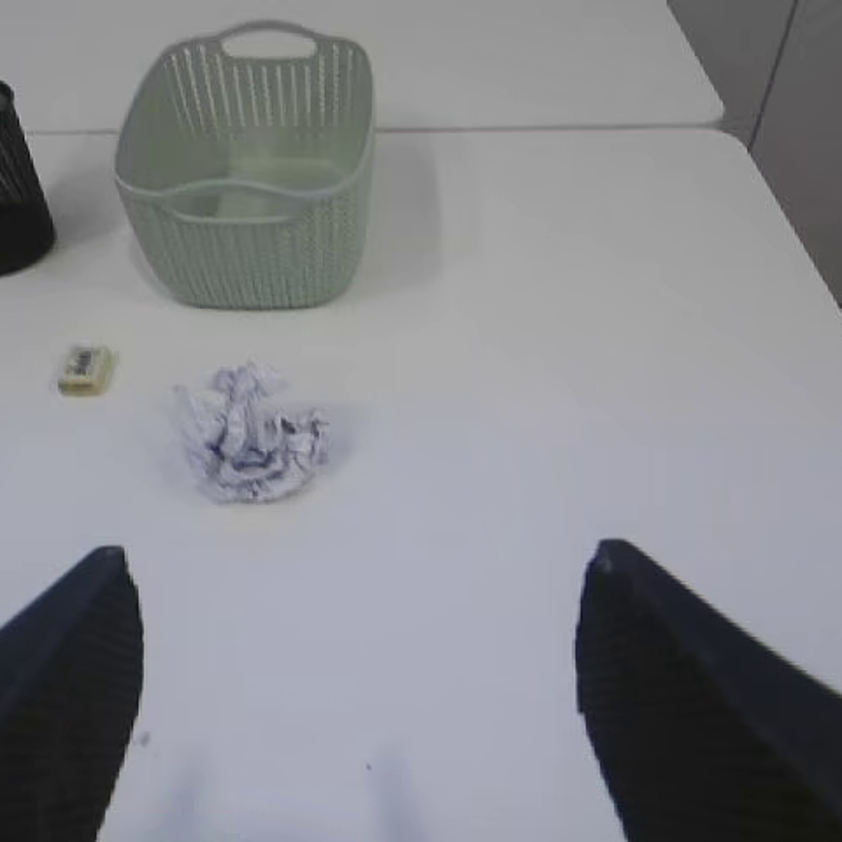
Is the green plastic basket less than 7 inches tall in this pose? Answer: yes
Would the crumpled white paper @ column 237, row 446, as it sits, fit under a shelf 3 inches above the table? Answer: yes
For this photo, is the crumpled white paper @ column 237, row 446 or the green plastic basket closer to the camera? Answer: the crumpled white paper
